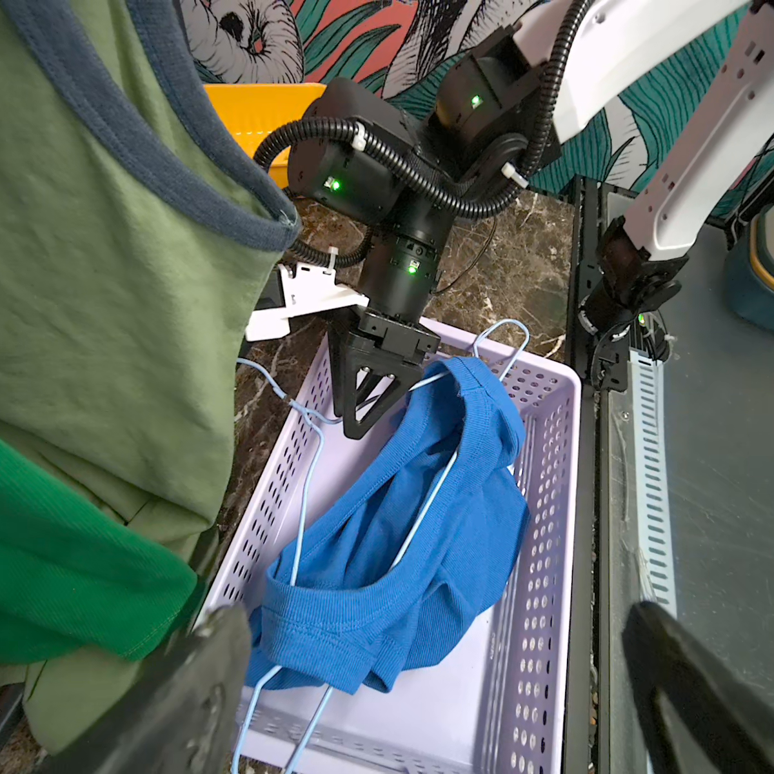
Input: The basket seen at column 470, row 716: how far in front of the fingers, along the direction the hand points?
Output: 138 mm.
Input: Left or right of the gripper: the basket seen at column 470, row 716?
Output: Right.
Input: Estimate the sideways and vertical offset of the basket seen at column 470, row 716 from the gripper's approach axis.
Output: Right by 32 mm, down by 307 mm.
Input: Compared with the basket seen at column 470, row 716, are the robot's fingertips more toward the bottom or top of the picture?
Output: Top.
